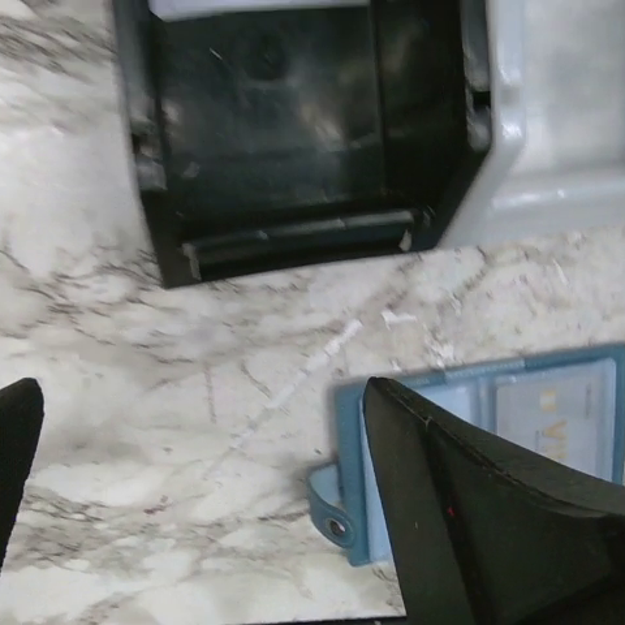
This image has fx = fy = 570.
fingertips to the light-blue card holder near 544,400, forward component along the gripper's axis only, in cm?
7.0
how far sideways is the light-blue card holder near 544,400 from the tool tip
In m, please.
0.169 right
